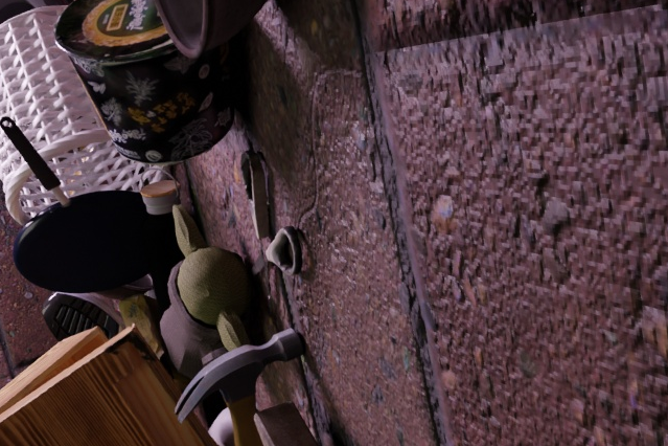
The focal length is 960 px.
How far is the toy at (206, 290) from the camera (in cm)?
93.3
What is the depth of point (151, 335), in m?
1.20
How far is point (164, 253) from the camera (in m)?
1.04
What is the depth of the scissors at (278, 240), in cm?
79.6
